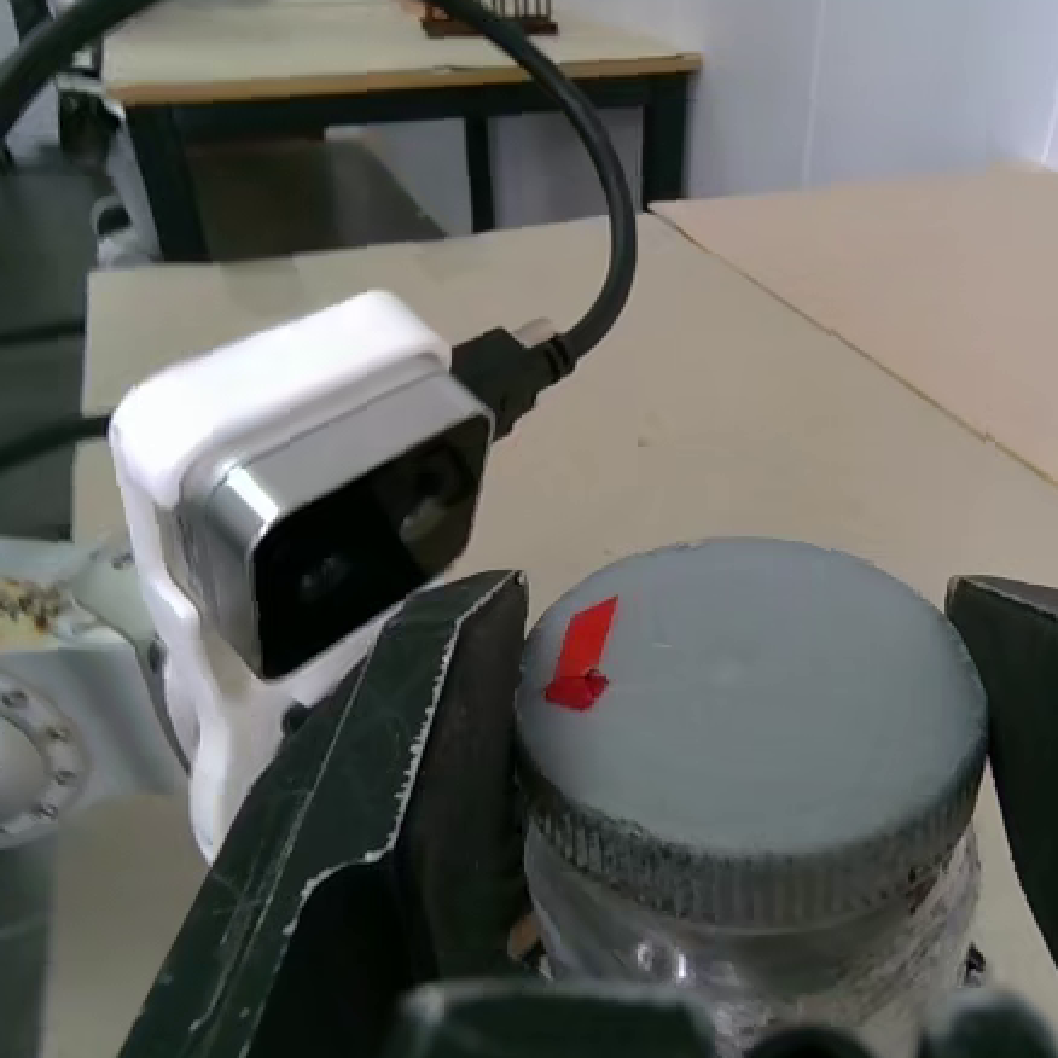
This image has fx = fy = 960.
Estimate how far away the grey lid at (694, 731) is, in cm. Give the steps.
Real size ≈ 4.1 cm
Endpoints: (520, 731), (984, 731)
Size in pixels = 984 − 520 = 464 px
Depth = focal length × real size ÷ size in pixels = 960 × 4.1 ÷ 464 = 8.5 cm
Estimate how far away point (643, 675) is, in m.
0.091
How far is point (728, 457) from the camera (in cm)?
44.5
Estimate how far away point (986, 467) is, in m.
0.444
